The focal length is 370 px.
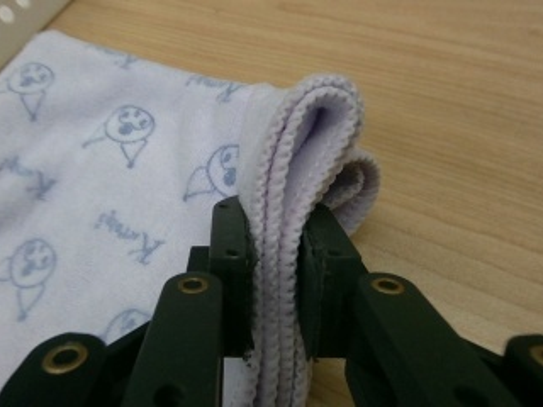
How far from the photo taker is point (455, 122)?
0.147m

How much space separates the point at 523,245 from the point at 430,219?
0.027 meters

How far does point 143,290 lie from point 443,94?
0.136 metres

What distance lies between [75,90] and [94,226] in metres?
0.069

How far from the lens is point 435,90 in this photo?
0.510 feet

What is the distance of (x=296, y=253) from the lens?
84 millimetres

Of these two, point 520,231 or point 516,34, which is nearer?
point 520,231

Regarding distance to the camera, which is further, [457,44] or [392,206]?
[457,44]

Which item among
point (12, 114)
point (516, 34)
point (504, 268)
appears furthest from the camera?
point (516, 34)

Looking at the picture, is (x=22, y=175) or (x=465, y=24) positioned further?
(x=465, y=24)

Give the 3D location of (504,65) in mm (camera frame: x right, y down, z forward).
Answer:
(92, -55, 156)

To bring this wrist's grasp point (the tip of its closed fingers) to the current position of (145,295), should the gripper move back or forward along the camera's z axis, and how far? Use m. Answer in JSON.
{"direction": "back", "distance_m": 0.019}

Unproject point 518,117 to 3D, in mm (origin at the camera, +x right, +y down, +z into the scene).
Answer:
(89, -31, 143)

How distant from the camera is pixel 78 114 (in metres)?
0.142

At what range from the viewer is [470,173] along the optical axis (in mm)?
135

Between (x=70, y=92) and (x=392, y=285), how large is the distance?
0.142 metres

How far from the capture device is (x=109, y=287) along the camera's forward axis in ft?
0.315

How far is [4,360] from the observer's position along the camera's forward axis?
94 mm

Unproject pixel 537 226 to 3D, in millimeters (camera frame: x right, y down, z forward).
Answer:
(82, 7, 123)

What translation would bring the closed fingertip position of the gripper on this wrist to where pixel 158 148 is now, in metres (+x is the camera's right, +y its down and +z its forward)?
(-0.037, -0.026, 0.012)

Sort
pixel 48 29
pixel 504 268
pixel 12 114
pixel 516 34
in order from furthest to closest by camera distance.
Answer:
pixel 48 29
pixel 516 34
pixel 12 114
pixel 504 268

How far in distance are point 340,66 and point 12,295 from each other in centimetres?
15.6

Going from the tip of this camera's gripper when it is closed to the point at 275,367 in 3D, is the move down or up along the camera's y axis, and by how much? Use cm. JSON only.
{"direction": "down", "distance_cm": 3.0}

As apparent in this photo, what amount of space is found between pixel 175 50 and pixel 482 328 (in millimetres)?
186

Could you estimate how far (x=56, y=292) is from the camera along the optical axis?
99 mm

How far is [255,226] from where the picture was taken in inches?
3.39

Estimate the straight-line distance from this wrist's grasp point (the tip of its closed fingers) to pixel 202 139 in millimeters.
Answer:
35
